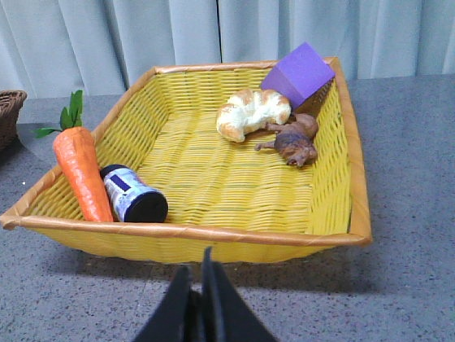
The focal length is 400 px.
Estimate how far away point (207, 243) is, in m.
0.303
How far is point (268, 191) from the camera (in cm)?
42.8
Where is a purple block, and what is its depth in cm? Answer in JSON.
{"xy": [302, 72], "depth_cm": 50.8}
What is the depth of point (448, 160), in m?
0.455
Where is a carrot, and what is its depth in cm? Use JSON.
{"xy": [73, 146], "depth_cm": 39.2}
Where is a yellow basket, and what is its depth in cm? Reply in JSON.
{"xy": [248, 205], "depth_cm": 41.3}
